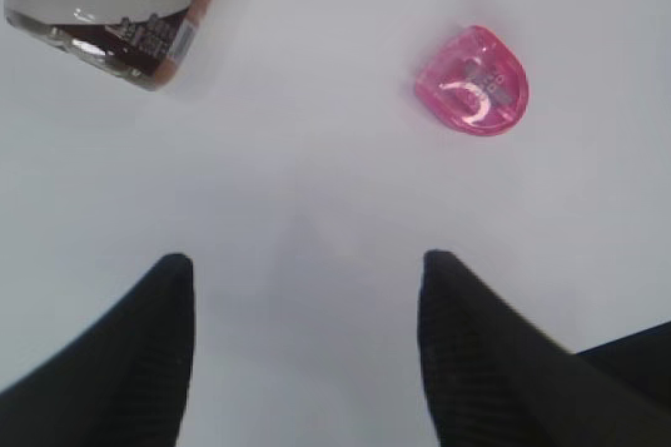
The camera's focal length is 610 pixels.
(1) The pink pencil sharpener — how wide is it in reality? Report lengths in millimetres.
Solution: Approximately 40 millimeters.
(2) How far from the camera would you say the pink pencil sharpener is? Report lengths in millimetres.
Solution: The depth is 241 millimeters.
